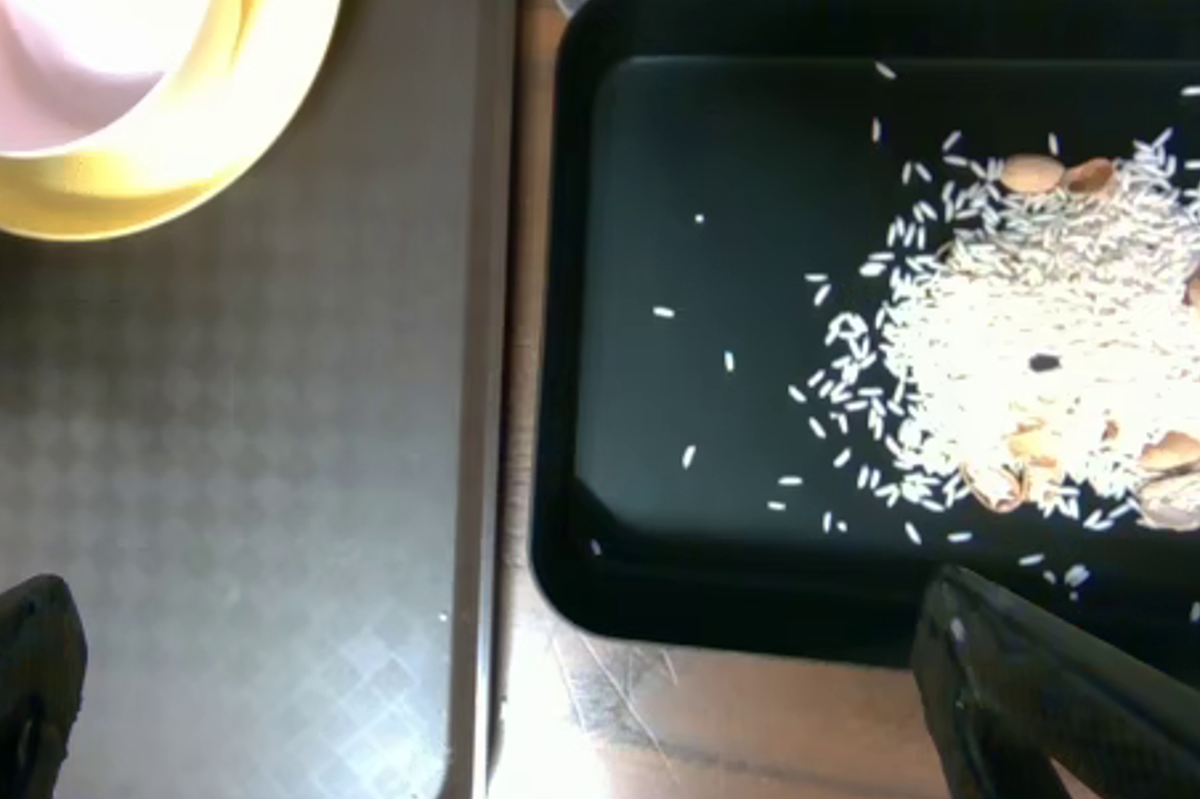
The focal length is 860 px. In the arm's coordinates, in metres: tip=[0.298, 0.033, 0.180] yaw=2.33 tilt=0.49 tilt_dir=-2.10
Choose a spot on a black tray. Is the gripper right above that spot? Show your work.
Black tray: pixel (728, 88)
Spot straight below the gripper: (568, 462)
Error right in the picture ≈ 0.052 m
Error up in the picture ≈ 0.120 m
Picture right, in the arm's axes = (cos(yaw), sin(yaw)) = (cos(2.33), sin(2.33)) = (-0.688, 0.725)
Picture up, in the arm's axes = (-sin(yaw), cos(yaw)) = (-0.725, -0.688)
Move = error right × picture right + error up × picture up = 0.052 × (-0.688, 0.725) + 0.120 × (-0.725, -0.688) = (-0.123, -0.045) m
New position = tip + move = (0.298, 0.033) + (-0.123, -0.045) = (0.175, -0.012) m
Length of the move = √((-0.123)² + (-0.045)²) = 0.131 m
Lined up (within 0.02 m)? 0.131 ≥ 0.02, so no
